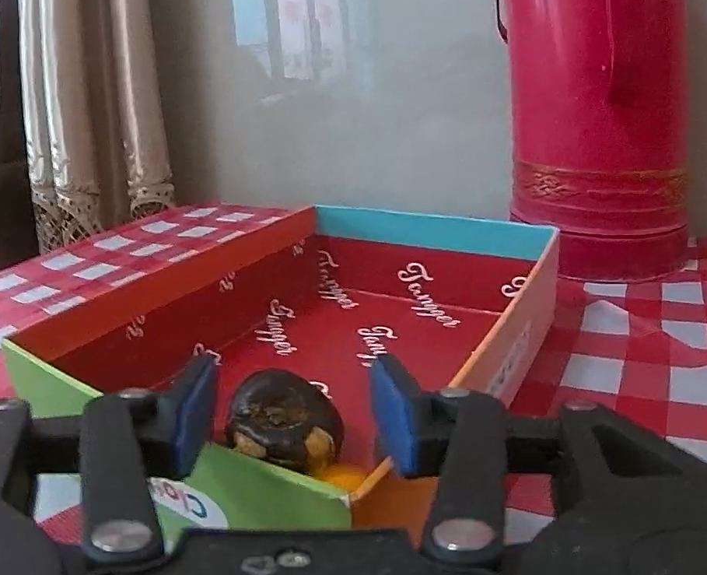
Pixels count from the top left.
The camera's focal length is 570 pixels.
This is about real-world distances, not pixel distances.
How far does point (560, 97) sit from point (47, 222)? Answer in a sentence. A string stretched from point (47, 222) to point (560, 97) would measure 63.5 cm.
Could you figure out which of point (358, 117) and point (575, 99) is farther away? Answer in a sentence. Given point (358, 117) and point (575, 99), the farther one from the lens is point (358, 117).
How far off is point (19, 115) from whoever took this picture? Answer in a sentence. The depth of point (19, 115) is 72.6 cm.
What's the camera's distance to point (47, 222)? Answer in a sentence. The range from the camera to point (47, 222) is 68.4 cm.
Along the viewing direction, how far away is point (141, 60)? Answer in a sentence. In camera coordinates, point (141, 60) has a depth of 64.6 cm.
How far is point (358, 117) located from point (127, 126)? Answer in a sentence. distance from point (358, 117) to point (127, 126) is roughly 29.7 cm
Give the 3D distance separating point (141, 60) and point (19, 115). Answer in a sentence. Measured in 3D, the distance from point (141, 60) to point (19, 115) is 24.5 cm.
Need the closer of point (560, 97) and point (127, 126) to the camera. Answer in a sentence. Comparing how far point (560, 97) and point (127, 126) are from the camera, the nearer is point (560, 97).
